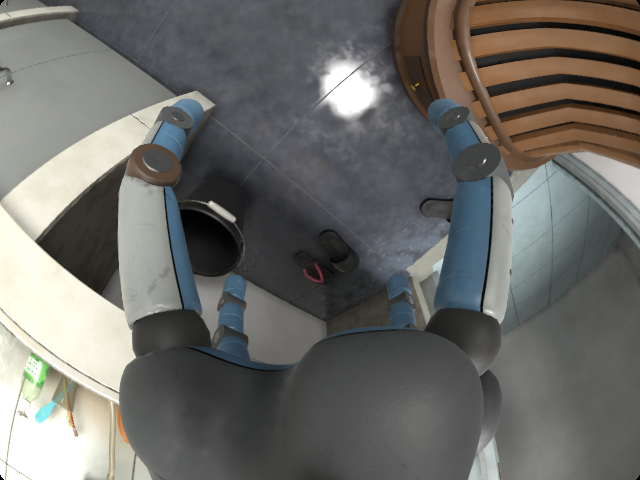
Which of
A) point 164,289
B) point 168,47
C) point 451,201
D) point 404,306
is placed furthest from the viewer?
point 451,201

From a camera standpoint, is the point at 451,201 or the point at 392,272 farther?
the point at 392,272

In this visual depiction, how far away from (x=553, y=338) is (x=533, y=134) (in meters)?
2.435

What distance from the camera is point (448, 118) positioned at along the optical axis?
0.097m

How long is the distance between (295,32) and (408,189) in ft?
2.157

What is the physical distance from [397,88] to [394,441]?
31.05 inches

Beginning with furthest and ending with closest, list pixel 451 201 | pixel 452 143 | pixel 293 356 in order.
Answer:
pixel 293 356
pixel 451 201
pixel 452 143

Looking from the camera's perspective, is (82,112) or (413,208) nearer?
(82,112)

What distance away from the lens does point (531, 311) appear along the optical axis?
1645 millimetres

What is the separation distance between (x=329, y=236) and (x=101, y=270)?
0.811 m

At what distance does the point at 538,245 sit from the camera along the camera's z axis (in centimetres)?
104.8

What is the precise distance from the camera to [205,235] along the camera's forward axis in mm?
838

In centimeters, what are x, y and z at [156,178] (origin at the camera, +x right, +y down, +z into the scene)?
(-5.5, -2.1, 6.6)

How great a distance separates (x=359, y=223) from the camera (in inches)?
36.94

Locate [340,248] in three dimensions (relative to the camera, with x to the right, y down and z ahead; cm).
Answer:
(8.5, 3.5, 99.4)

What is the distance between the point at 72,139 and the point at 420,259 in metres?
1.274

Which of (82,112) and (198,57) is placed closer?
(82,112)

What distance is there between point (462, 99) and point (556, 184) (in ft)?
3.261

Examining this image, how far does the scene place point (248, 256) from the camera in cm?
104.9

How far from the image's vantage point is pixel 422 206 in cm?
86.0

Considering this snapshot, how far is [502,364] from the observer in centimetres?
171.2

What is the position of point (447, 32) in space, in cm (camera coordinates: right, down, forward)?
(24.4, -39.7, 28.8)

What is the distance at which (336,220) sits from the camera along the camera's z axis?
0.927 meters
